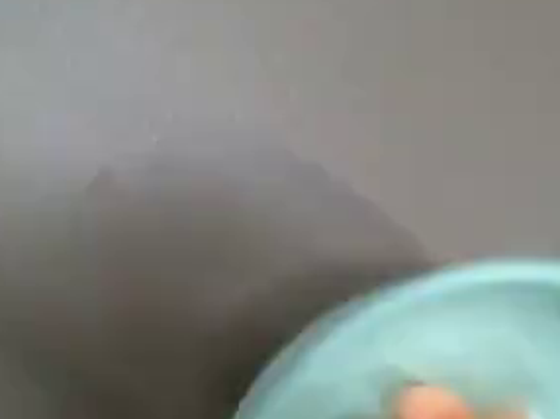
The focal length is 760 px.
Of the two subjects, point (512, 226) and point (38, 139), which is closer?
point (38, 139)

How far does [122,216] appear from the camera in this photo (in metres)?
0.187

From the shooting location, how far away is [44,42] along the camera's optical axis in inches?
7.22

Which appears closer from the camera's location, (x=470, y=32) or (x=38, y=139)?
(x=38, y=139)

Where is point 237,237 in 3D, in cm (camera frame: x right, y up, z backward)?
(-1.1, -0.7, -19.3)

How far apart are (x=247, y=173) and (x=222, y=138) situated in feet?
0.036

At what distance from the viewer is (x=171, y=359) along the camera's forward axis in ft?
0.621

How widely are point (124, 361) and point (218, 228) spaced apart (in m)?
0.041

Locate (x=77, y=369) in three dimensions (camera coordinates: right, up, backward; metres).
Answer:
(-0.051, -0.040, -0.185)

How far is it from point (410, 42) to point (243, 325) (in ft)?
0.280

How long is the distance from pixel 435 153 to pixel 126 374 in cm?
9.9

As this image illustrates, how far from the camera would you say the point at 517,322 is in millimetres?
167

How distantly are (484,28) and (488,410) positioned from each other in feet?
0.326

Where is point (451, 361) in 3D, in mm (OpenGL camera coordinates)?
(40, -35, -174)

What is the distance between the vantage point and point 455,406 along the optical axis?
0.579ft

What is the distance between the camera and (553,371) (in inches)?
6.73

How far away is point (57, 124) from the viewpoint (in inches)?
7.25

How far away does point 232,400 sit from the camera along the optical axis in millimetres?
192

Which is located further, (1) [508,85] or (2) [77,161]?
(1) [508,85]

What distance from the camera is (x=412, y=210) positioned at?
202 mm

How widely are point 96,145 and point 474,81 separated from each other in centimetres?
10.0
